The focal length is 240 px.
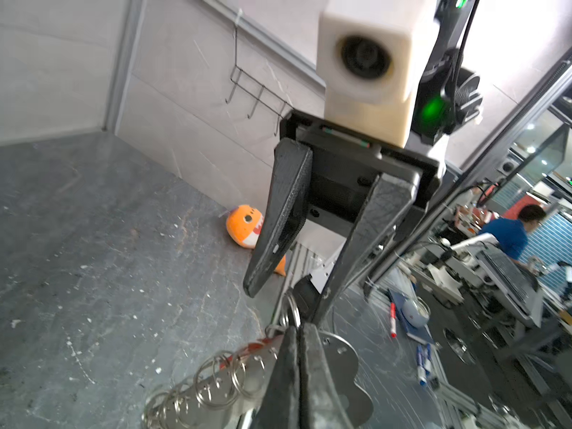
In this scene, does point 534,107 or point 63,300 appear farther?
point 534,107

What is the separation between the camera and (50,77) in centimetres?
60.6

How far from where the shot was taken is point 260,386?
0.416 ft

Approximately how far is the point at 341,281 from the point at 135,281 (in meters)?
0.505

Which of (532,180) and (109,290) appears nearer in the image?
(109,290)

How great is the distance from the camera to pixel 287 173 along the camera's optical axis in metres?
0.134

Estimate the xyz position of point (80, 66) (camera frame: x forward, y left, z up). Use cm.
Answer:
(65.3, 54.1, 36.7)

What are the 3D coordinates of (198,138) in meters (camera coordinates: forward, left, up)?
(0.809, 0.288, 0.239)

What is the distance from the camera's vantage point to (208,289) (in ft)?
1.846

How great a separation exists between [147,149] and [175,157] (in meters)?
0.105

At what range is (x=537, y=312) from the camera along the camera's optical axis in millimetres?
539

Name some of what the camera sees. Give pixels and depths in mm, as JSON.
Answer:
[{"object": "red key", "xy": [255, 347], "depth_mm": 135}, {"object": "orange toy", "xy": [244, 226], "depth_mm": 668}]

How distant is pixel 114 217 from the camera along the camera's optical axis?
22.73 inches

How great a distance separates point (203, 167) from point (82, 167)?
1.035ft

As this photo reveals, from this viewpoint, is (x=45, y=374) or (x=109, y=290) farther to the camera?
(x=109, y=290)

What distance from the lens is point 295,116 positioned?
0.154m

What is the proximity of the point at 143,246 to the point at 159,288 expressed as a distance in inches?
4.26

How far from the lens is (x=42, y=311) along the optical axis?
39.5 cm
